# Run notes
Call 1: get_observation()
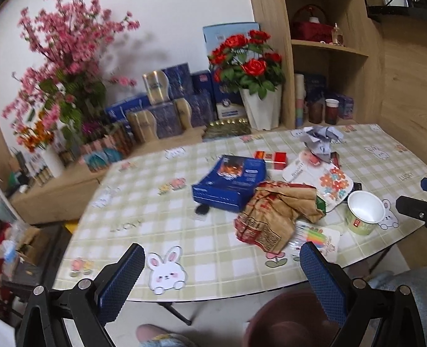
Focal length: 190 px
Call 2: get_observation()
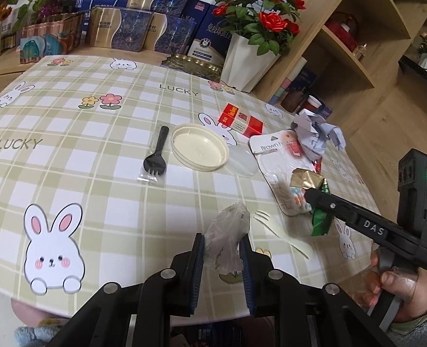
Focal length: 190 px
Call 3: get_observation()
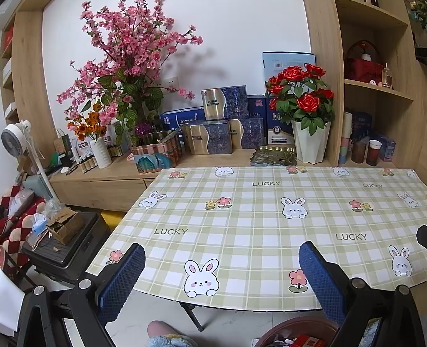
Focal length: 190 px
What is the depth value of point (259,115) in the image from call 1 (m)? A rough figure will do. 0.74 m
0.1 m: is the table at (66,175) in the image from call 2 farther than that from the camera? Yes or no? Yes
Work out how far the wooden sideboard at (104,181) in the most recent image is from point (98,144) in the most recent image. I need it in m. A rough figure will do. 0.24 m
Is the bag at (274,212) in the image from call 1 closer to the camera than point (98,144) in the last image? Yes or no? Yes
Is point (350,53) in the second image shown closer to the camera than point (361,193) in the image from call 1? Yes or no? No
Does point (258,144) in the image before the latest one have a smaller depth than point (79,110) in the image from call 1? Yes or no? Yes
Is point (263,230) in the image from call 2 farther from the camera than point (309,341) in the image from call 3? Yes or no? No
